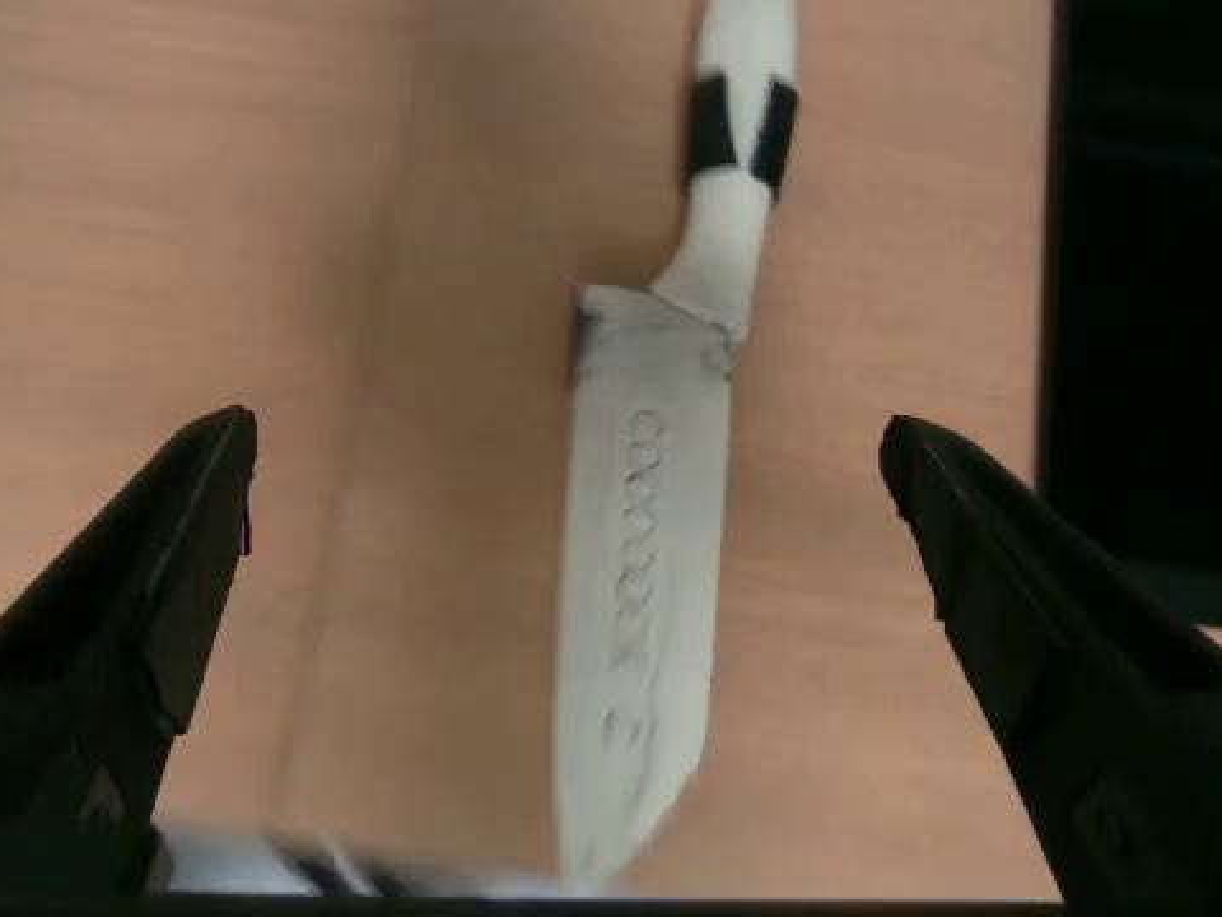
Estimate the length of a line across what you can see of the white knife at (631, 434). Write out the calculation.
Real size ~ 4.7 cm
Edges: (572, 426), (726, 448)
Size in pixels = sqrt((726 - 572)**2 + (448 - 426)**2) = 156 px
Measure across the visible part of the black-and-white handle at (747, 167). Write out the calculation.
Real size ~ 3.0 cm
Edges: (690, 156), (782, 174)
Size in pixels = sqrt((782 - 690)**2 + (174 - 156)**2) = 94 px
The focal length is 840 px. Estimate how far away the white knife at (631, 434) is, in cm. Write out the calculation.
Depth = focal length * real size / size in pixels = 840 * 4.7 / 156 = 25.3 cm
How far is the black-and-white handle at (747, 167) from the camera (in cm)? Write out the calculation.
Depth = focal length * real size / size in pixels = 840 * 3.0 / 94 = 26.8 cm
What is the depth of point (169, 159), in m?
0.278
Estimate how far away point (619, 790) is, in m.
0.237
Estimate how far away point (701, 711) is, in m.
0.238
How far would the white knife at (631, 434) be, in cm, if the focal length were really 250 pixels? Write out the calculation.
Depth = focal length * real size / size in pixels = 250 * 4.7 / 156 = 7.5 cm
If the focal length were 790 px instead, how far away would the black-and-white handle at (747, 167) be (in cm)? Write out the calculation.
Depth = focal length * real size / size in pixels = 790 * 3.0 / 94 = 25.2 cm
